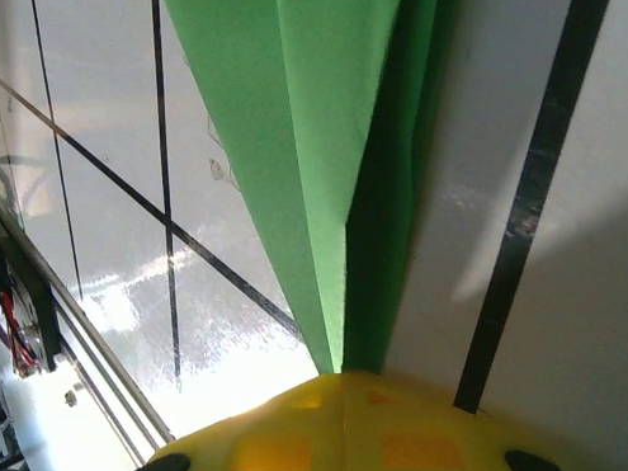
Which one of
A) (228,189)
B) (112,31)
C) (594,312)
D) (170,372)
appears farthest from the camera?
(170,372)

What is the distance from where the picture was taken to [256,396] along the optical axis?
0.138m

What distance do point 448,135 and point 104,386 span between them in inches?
10.29

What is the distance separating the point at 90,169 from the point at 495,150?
166 mm

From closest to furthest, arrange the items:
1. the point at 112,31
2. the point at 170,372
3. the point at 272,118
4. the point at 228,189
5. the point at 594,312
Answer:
the point at 594,312 → the point at 272,118 → the point at 228,189 → the point at 112,31 → the point at 170,372

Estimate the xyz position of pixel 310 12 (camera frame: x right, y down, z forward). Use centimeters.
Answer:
(-0.1, -3.4, 7.6)

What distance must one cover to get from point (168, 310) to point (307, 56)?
0.116 meters

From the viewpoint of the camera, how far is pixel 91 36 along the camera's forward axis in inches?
6.08

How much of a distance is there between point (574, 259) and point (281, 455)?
0.156ft

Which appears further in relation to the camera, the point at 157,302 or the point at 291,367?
the point at 157,302

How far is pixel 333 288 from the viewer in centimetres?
9.2

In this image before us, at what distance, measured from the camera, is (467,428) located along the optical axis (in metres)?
0.071

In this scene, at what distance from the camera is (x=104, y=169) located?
0.179 m

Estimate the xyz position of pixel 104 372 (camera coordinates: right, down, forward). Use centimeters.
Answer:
(-10.8, 7.0, 26.3)

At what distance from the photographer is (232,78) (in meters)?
0.101

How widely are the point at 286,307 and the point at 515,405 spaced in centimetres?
5.5

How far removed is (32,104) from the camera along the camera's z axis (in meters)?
0.228

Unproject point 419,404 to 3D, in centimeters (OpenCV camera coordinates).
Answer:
(1.6, 2.6, 7.7)

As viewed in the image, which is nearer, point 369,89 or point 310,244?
point 369,89

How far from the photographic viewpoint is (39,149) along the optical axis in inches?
9.34

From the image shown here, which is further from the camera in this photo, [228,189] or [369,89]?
[228,189]

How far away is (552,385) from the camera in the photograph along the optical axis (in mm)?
68

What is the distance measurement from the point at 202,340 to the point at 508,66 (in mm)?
124
